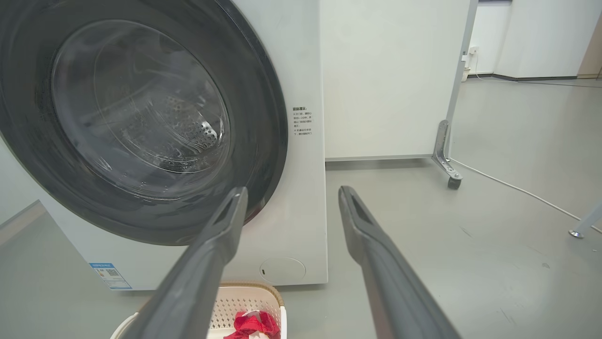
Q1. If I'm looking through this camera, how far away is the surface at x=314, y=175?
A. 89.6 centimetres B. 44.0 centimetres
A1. B

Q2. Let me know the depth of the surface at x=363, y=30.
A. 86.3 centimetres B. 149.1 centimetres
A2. A

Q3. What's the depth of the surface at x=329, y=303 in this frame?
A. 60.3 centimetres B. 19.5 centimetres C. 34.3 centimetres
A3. A

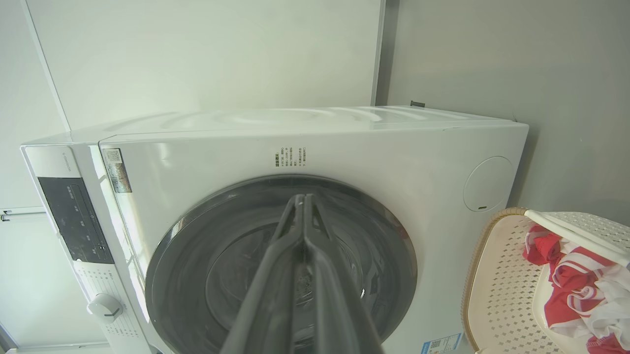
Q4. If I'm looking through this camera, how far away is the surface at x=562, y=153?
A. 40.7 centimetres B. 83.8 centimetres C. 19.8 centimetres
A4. A

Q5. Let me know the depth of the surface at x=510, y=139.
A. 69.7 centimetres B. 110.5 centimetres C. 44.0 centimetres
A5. C

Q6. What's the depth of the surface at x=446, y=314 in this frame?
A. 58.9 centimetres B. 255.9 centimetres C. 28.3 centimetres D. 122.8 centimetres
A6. A

